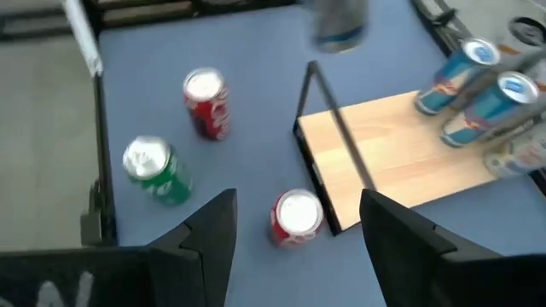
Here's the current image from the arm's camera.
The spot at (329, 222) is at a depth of 43.4 centimeters.
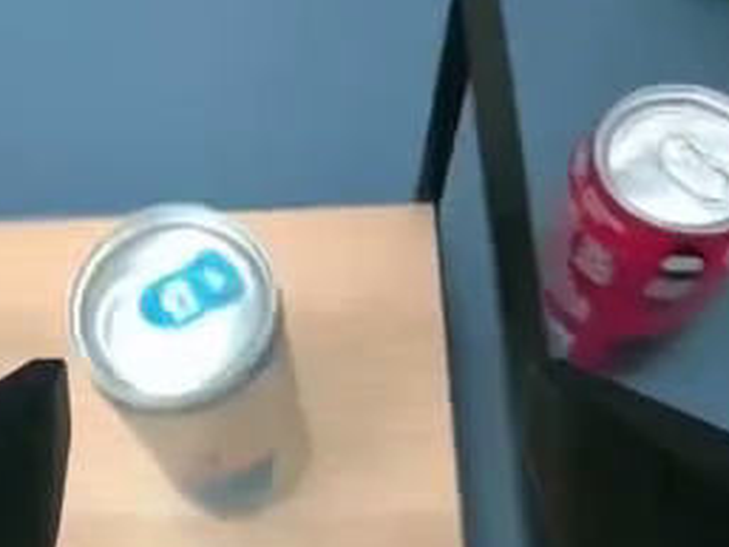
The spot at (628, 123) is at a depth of 30.7 centimeters.
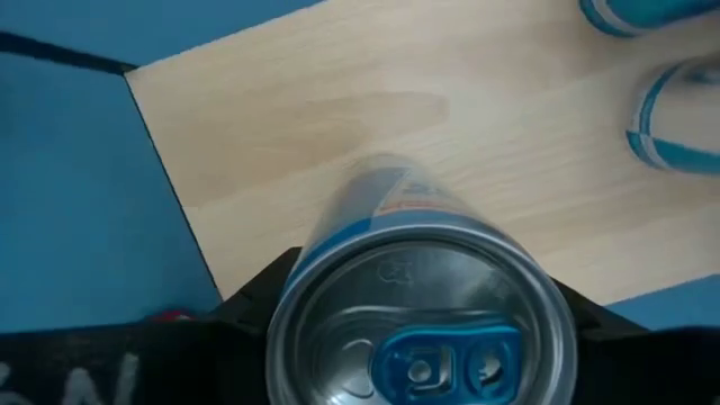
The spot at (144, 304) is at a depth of 23.8 centimeters.
